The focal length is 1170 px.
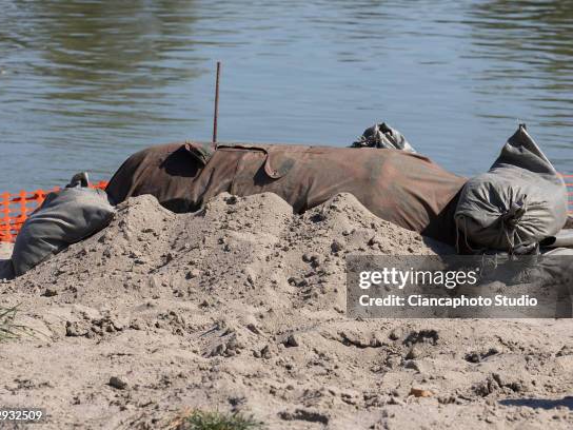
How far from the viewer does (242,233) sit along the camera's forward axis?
28.8ft

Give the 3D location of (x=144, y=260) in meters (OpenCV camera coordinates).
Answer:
(-1.05, 0.34, 8.71)

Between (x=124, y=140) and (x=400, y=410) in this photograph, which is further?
(x=124, y=140)

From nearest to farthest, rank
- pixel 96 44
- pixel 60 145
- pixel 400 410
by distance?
pixel 400 410, pixel 60 145, pixel 96 44

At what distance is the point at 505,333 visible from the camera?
303 inches

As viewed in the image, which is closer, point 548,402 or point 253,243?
point 548,402

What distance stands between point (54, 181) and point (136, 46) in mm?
11316

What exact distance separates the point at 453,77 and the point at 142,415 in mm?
17609

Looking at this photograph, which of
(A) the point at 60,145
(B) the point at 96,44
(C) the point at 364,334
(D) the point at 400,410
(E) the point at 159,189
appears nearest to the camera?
(D) the point at 400,410

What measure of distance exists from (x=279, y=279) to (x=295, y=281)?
0.39ft

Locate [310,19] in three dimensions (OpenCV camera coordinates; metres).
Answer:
(0.64, -5.25, 31.44)

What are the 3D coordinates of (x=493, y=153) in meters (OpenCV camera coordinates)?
(2.93, -0.87, 16.57)

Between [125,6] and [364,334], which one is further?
[125,6]

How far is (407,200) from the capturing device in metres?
8.93

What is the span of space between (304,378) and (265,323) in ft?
3.32

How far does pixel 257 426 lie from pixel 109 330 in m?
2.18

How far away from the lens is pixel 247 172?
9313 millimetres

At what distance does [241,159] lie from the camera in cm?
938

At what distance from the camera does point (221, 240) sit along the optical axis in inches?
343

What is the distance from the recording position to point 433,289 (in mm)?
8475

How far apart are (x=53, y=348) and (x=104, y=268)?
1.58m

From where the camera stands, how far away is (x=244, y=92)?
20939 millimetres

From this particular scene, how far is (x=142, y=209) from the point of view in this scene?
9174 millimetres
